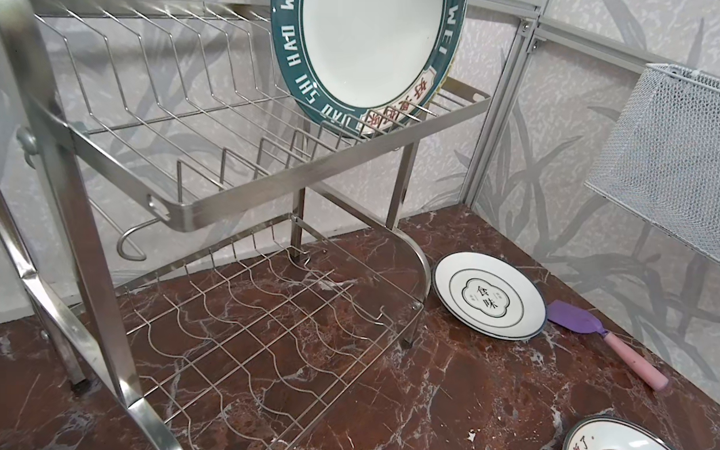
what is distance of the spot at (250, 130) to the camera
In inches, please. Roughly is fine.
23 in
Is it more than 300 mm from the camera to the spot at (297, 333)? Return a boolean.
true
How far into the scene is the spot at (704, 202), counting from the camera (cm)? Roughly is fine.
52 cm
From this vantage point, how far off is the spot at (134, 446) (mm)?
383 mm
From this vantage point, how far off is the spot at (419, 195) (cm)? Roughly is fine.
87 cm
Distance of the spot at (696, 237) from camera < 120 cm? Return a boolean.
true
